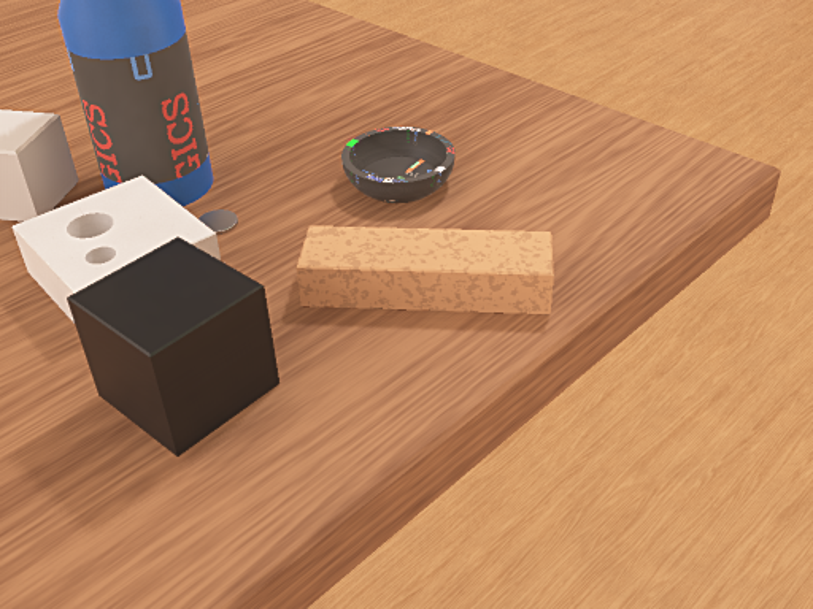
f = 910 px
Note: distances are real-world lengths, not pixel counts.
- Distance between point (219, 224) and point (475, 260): 125 millimetres
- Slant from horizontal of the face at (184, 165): 90°
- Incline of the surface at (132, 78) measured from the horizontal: 90°
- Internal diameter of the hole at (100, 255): 12 millimetres
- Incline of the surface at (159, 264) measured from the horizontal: 0°
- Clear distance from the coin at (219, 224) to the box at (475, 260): 47 millimetres
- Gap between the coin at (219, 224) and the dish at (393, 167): 53 millimetres
